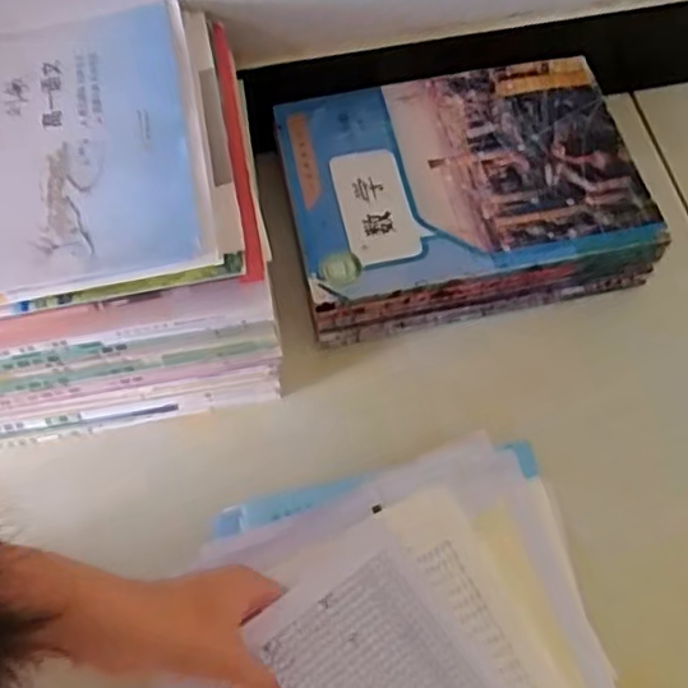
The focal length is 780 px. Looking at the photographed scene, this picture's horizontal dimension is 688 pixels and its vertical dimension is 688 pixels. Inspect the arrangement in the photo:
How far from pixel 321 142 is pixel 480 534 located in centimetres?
29.9

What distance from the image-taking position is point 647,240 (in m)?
0.547

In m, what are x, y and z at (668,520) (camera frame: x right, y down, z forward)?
(0.215, 0.117, 0.523)

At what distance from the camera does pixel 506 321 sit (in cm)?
59.0

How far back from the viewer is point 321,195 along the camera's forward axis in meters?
0.571

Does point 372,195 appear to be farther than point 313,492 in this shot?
Yes

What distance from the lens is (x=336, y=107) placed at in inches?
23.63

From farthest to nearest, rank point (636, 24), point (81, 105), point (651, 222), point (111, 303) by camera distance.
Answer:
point (636, 24)
point (651, 222)
point (81, 105)
point (111, 303)

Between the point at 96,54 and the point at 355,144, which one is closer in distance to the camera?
the point at 96,54

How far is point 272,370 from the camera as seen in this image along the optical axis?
20.39 inches

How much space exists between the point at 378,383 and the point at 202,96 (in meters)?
0.243

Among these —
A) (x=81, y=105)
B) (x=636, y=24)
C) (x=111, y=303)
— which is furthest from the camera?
(x=636, y=24)

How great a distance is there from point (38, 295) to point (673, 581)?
0.429m

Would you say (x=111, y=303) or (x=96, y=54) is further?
(x=96, y=54)

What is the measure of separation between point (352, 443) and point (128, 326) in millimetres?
235

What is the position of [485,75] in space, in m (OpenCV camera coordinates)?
(0.112, -0.212, 0.608)

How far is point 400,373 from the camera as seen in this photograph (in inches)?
23.17

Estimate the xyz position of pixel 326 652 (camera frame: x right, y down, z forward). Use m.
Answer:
(-0.010, 0.174, 0.446)

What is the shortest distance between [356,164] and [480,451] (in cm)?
22.8

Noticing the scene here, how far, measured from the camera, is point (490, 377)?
0.585m

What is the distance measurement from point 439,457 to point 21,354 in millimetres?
263

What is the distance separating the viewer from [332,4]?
0.538 metres

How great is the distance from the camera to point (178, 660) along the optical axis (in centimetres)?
37.2
